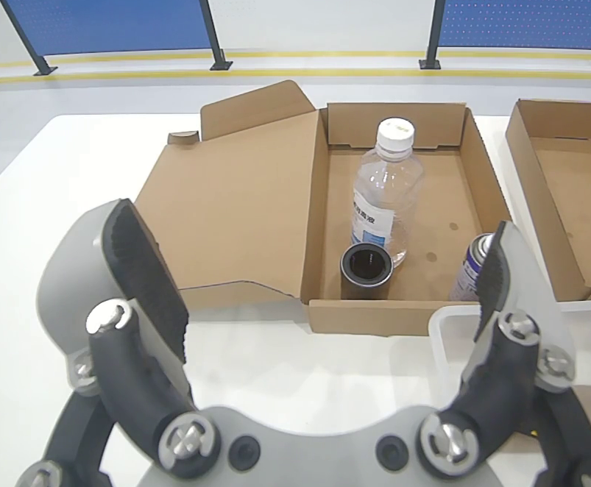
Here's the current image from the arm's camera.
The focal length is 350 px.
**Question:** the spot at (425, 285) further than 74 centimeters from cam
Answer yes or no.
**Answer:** no

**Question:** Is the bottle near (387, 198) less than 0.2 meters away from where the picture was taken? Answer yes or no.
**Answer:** no

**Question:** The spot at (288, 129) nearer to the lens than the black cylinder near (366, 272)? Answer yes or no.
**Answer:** no

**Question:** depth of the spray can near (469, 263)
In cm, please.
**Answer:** About 31.3 centimeters from the camera.

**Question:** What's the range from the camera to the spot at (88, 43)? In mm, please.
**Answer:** It's about 2514 millimeters away.

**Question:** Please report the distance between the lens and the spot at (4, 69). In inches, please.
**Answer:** The depth is 107.5 inches.

